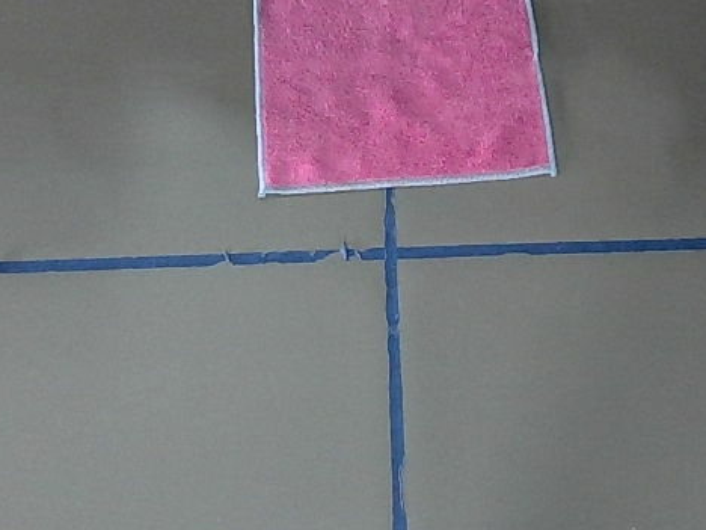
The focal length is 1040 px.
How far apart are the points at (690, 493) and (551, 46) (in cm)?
38.3
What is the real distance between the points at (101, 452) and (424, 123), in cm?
35.5
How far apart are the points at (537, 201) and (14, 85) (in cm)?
45.3
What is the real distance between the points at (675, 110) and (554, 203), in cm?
13.8
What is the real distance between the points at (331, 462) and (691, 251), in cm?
32.9
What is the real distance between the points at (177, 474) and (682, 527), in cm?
37.0
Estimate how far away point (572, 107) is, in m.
0.891
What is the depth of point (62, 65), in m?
0.888
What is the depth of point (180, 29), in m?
0.913
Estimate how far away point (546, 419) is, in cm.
78.9
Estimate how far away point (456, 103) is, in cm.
88.8
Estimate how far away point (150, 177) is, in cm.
85.1
